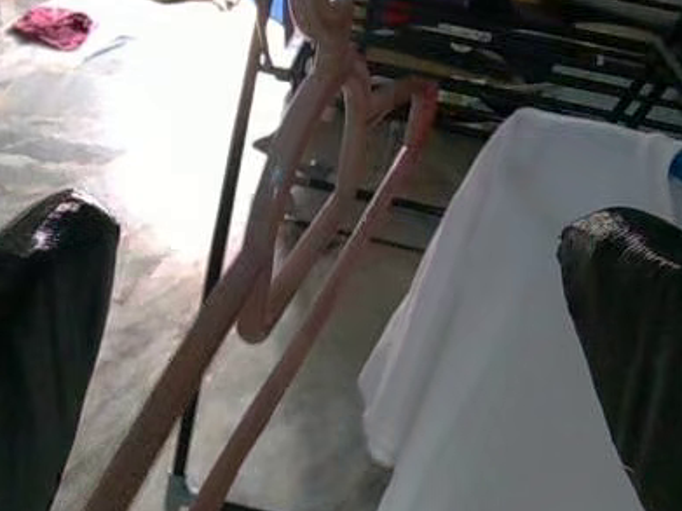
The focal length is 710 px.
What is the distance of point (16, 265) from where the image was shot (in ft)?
0.240

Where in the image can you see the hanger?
[302,204]

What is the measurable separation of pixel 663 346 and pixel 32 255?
0.229ft

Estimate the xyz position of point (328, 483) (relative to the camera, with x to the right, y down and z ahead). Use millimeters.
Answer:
(-20, 321, 1032)

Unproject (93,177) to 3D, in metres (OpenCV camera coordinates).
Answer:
(-0.536, -0.169, 1.499)

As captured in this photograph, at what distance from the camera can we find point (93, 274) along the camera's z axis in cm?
9.0

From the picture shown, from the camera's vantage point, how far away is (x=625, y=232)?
95 millimetres

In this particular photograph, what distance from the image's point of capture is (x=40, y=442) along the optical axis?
7.6 centimetres

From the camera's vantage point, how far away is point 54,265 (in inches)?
3.04

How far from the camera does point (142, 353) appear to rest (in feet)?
3.789

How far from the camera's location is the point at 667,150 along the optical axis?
267mm

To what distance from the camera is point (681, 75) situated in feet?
3.405
